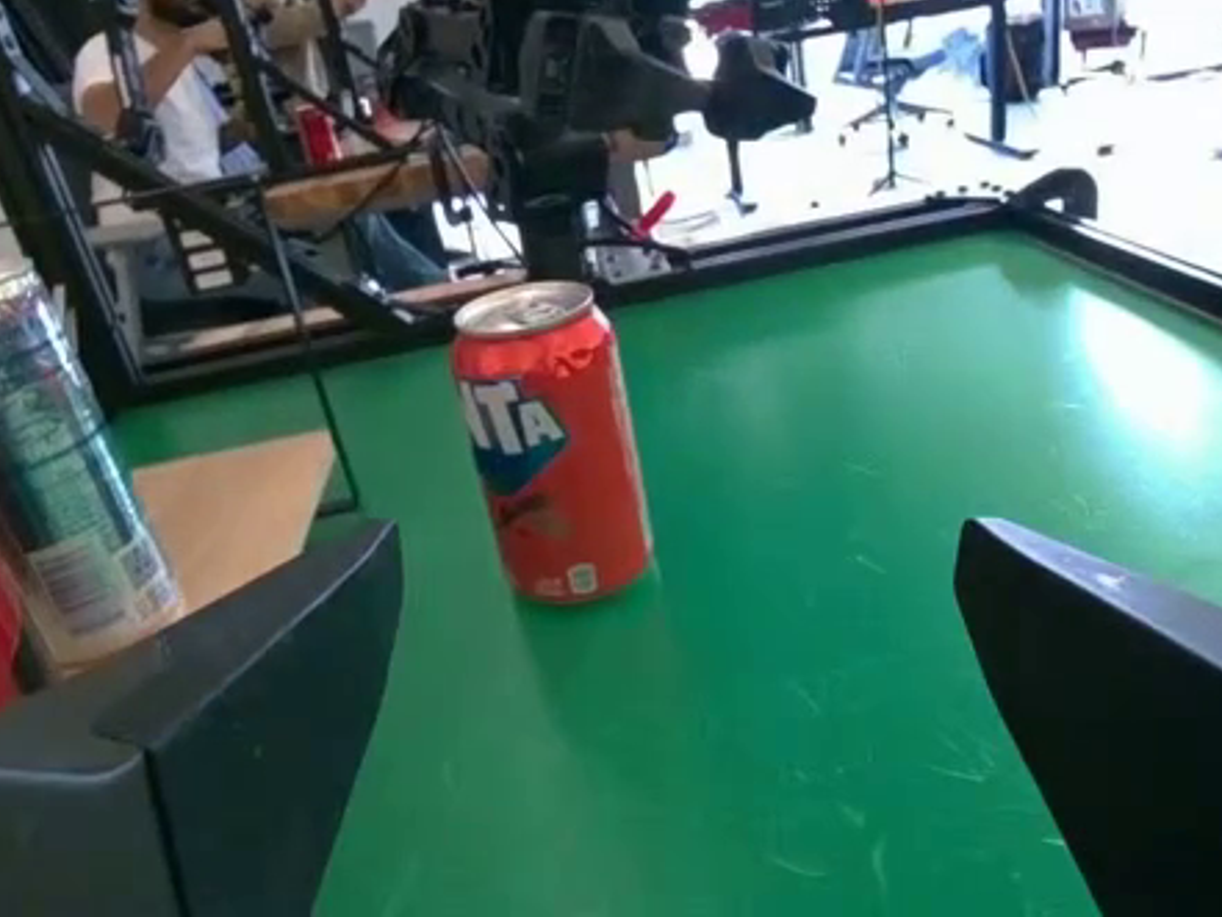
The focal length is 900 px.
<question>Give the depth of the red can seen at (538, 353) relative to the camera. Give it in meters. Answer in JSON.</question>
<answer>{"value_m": 0.329}</answer>
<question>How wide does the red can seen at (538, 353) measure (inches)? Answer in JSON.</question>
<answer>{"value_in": 2.5}</answer>
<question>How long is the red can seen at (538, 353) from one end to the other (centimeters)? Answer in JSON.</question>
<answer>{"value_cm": 12.8}</answer>
